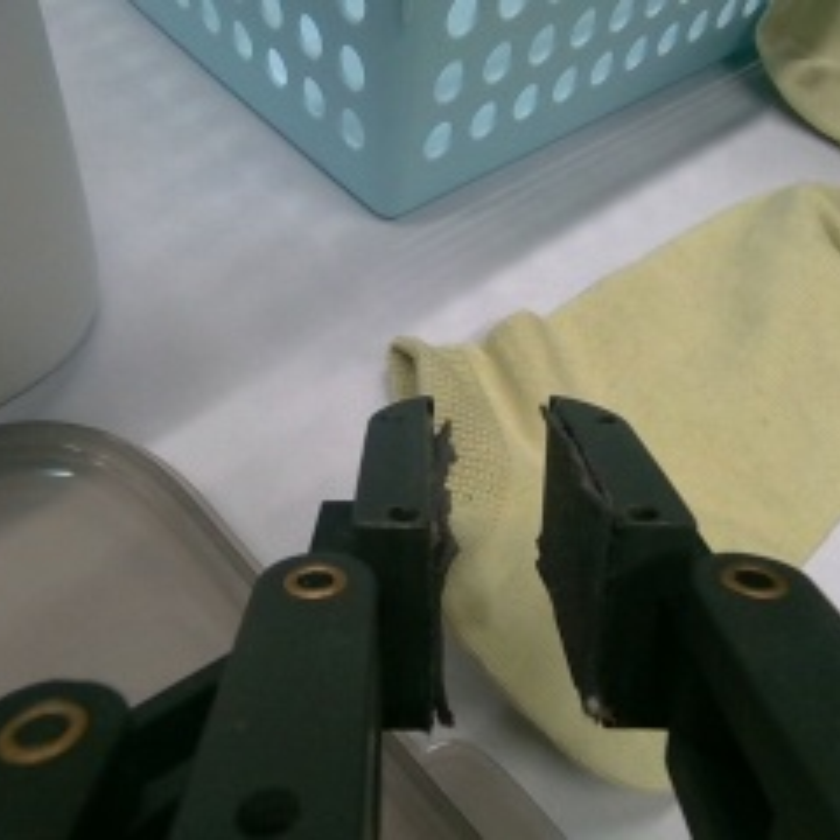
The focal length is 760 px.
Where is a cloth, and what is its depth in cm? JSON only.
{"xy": [764, 341], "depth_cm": 17.2}
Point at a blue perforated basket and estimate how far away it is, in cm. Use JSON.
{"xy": [414, 92], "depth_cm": 16.1}
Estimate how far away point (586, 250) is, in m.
0.196
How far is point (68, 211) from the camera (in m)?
0.135
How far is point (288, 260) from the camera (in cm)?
18.2
